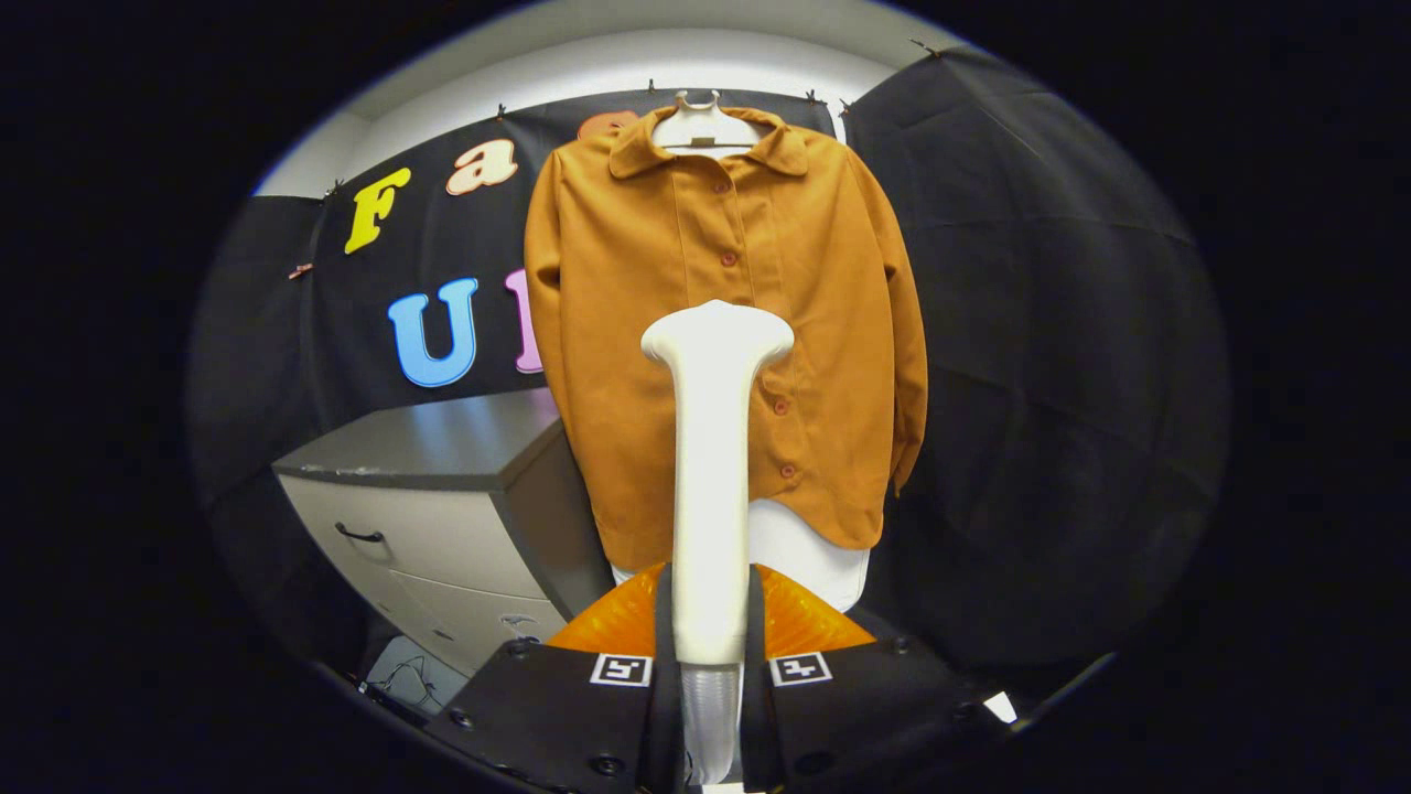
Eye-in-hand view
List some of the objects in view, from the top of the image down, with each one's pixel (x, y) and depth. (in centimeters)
1. orange button-up shirt: [625, 232]; 34.2 cm
2. blue letter U: [416, 362]; 78.8 cm
3. pink letter: [529, 362]; 88.9 cm

